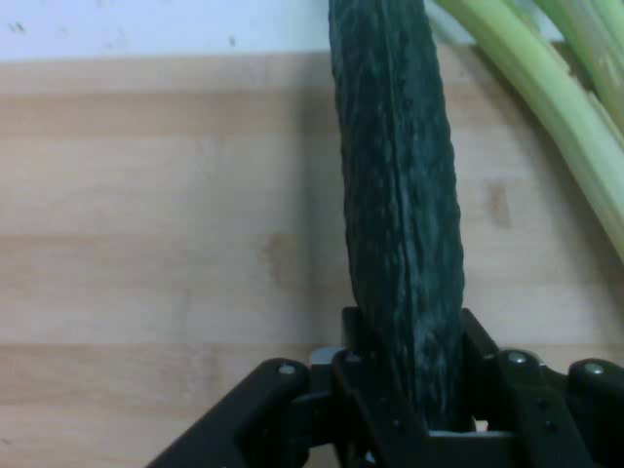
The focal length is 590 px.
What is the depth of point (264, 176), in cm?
26.7
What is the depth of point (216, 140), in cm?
27.5
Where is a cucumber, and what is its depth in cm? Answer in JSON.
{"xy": [402, 209], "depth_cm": 15.5}
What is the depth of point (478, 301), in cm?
24.2
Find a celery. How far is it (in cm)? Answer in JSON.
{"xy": [590, 141], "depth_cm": 23.4}
